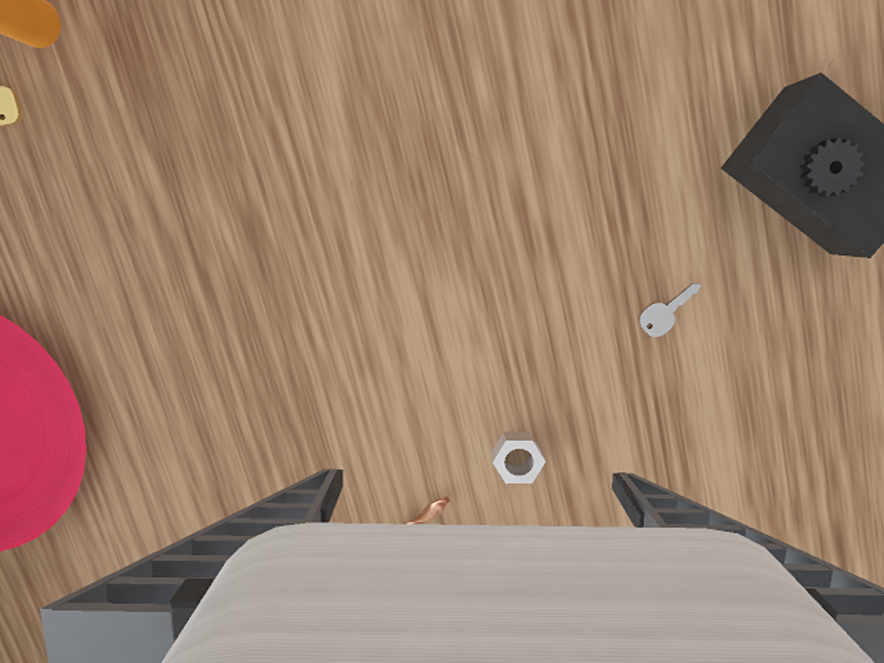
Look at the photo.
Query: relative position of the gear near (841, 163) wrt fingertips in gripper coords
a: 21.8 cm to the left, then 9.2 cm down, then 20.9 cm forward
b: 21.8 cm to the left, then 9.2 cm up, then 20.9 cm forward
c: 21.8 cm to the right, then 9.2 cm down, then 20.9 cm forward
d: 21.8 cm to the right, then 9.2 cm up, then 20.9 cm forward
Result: d
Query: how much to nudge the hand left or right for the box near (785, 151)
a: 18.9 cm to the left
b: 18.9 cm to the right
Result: b
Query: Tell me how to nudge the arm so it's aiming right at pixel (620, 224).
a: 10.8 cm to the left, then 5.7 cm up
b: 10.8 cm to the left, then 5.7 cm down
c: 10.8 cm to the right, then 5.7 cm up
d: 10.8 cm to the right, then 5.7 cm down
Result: c
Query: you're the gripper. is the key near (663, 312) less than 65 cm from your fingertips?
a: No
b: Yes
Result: b
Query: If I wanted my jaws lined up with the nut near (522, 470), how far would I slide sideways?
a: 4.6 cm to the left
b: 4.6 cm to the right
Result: b
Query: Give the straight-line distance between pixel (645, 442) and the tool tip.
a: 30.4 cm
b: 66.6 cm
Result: a
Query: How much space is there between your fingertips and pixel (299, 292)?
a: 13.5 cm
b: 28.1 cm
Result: b
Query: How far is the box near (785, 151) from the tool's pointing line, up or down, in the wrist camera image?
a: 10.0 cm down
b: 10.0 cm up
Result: b
